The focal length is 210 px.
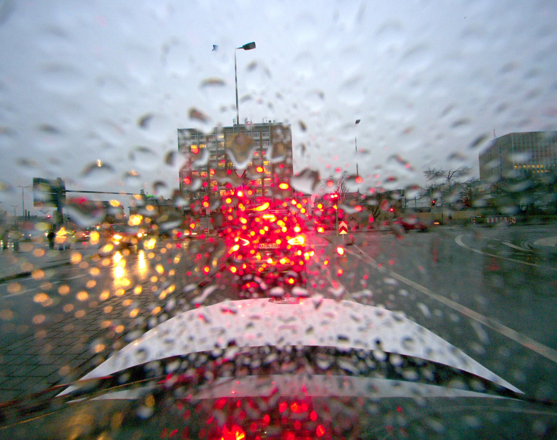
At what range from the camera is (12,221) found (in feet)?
166

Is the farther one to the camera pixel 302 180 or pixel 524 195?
pixel 524 195

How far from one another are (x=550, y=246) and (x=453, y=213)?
2231 inches

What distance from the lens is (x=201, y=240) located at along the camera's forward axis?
28578 mm

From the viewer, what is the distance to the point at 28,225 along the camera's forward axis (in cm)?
5243

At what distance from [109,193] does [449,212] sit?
229 ft

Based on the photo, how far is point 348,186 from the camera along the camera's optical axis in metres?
12.3

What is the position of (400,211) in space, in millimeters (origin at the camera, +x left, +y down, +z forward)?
(-30484, -1836, 53934)

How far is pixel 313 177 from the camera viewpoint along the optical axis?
15632 mm

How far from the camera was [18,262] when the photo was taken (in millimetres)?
11222

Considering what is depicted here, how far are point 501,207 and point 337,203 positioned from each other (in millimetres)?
64956

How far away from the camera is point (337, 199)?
41.0 ft

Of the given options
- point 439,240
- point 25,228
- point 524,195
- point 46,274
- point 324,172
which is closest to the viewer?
point 46,274

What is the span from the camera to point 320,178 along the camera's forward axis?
15.6 meters

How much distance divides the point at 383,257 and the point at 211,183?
10.7 metres

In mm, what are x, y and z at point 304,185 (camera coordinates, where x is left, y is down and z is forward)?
(-1654, -2501, 15841)

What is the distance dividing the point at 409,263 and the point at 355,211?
574 cm

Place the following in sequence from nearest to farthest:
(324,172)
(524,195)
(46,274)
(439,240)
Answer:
(46,274) → (439,240) → (324,172) → (524,195)

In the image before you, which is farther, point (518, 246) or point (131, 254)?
point (131, 254)

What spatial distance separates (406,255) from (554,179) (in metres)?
77.5

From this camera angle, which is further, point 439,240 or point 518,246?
point 439,240

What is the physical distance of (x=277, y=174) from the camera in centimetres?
1302

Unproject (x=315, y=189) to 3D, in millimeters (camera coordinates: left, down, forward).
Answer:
(-2495, -2207, 15762)
